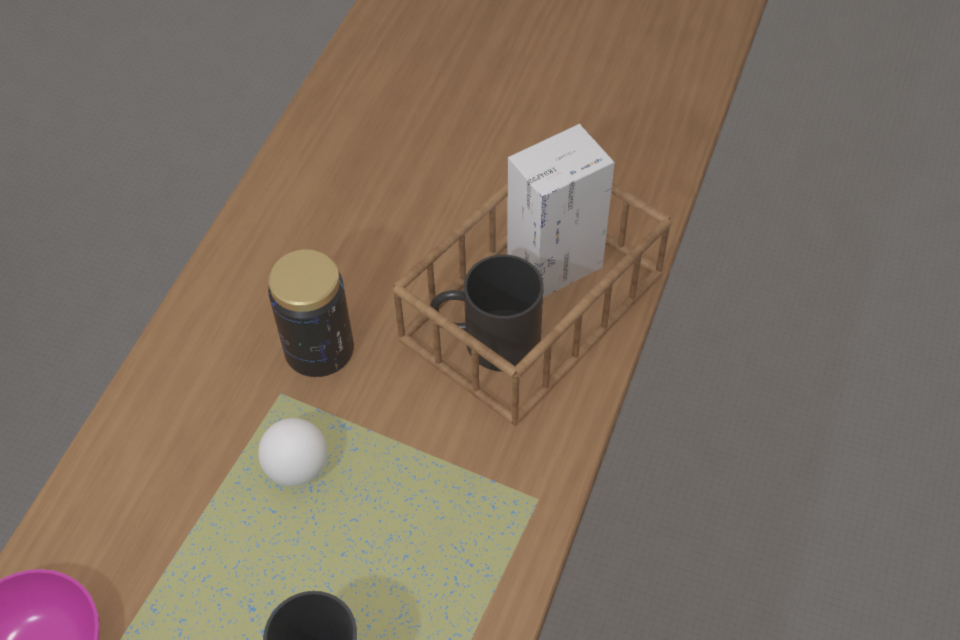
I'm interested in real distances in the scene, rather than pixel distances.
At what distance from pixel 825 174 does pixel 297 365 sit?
5.128 feet

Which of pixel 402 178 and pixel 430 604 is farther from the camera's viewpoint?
pixel 402 178

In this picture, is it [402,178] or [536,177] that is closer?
[536,177]

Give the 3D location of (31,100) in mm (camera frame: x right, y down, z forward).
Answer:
(-973, -476, 2650)

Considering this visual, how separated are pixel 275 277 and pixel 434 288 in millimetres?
181

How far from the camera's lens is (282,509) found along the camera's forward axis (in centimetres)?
119.6

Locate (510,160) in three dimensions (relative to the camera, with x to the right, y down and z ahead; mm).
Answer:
(31, -160, 1222)

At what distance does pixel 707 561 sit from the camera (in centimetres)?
201.9

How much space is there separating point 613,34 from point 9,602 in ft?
3.23

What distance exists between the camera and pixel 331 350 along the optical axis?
1.25 meters

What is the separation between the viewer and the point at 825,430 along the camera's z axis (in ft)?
7.08

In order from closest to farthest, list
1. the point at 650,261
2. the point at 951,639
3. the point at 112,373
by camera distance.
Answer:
the point at 650,261 < the point at 951,639 < the point at 112,373

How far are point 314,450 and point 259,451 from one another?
0.181 feet

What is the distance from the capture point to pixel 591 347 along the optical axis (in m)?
1.29

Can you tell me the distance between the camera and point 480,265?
1247mm

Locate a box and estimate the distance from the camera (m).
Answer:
[560,206], 1.223 m

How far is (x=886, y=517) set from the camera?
206.0 cm

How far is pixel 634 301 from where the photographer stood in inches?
52.06

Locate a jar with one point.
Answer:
[311, 312]
